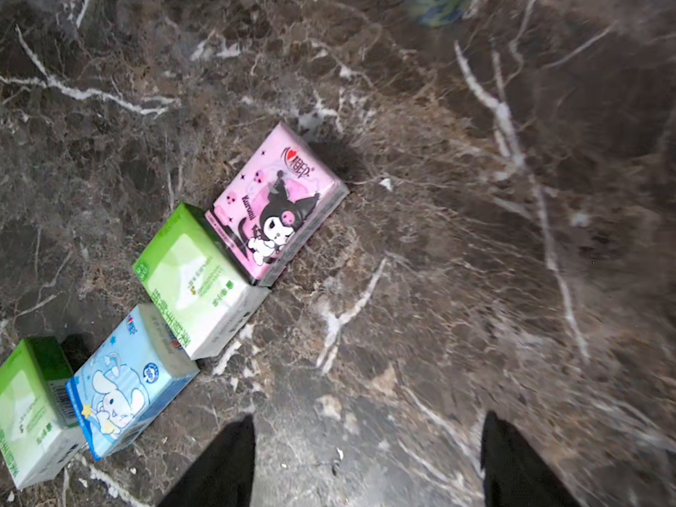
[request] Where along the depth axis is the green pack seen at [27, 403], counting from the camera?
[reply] 9.6 inches.
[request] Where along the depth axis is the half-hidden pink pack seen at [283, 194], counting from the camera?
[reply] 8.3 inches.
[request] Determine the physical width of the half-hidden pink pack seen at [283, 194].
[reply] 2.8 inches.
